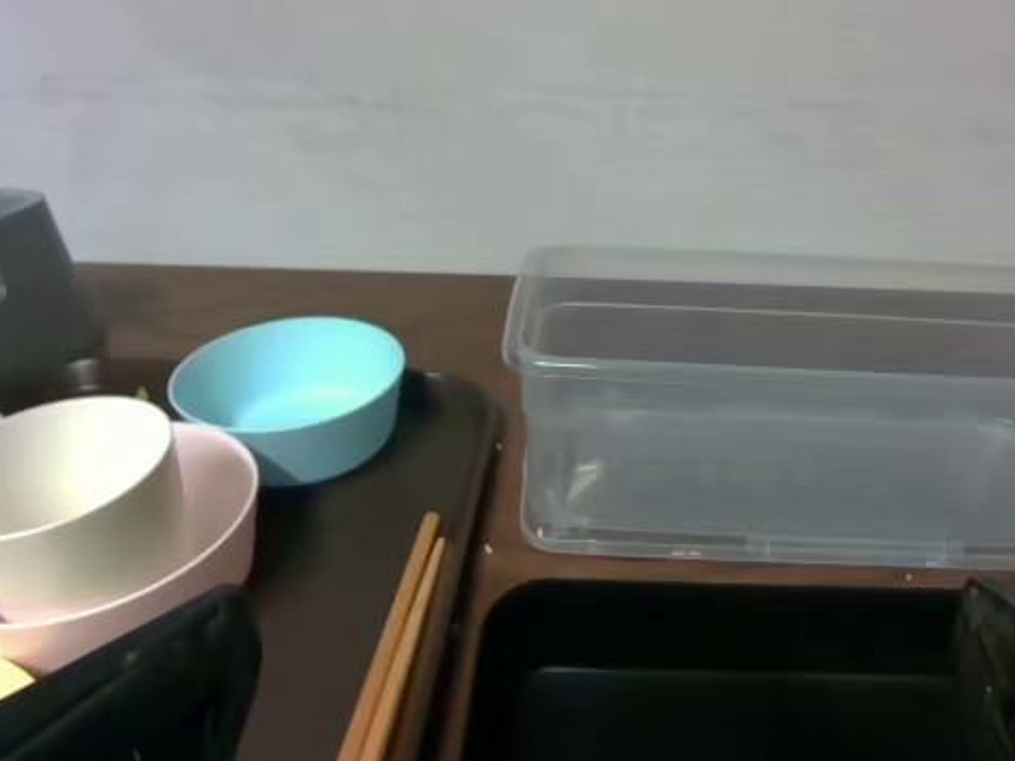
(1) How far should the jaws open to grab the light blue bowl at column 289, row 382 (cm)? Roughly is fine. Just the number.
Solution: 11
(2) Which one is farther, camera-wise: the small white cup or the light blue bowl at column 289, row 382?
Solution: light blue bowl
